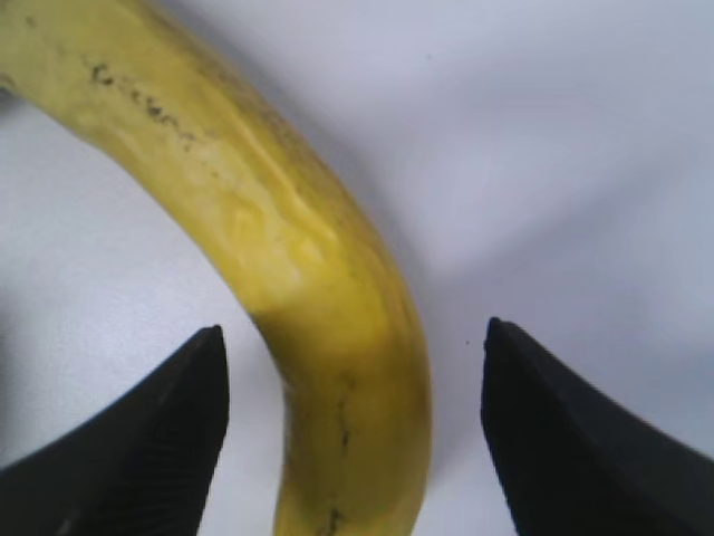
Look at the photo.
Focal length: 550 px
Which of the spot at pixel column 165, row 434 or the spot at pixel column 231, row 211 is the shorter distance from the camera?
the spot at pixel column 165, row 434

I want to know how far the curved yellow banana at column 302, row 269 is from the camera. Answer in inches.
I'd say 4.3 inches.

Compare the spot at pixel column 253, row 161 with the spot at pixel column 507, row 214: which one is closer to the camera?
It's the spot at pixel column 253, row 161.

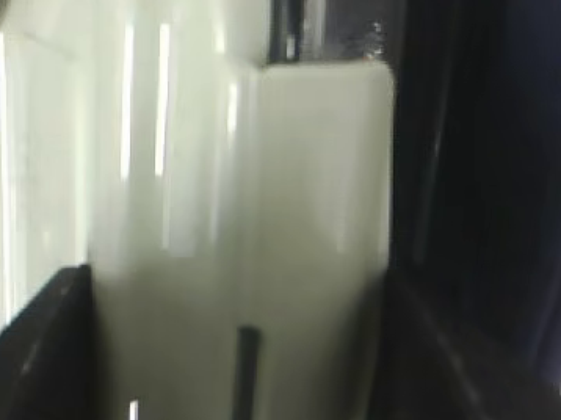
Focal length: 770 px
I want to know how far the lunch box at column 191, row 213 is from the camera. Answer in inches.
I'd say 3.7 inches.

